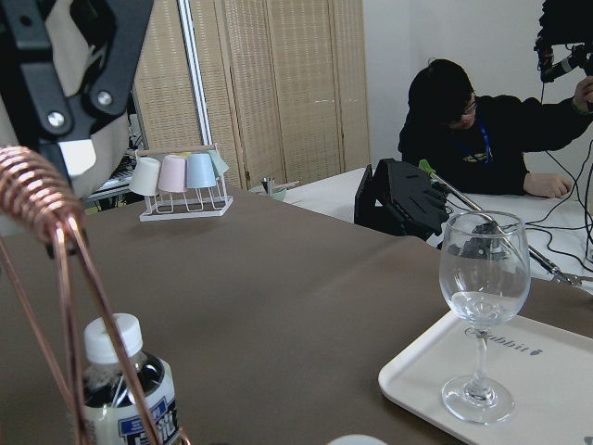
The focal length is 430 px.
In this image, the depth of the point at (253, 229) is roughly 0.99 m.
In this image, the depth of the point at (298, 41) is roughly 2.21 m.
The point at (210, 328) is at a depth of 0.63 m.
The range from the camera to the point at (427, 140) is 1.58 m.
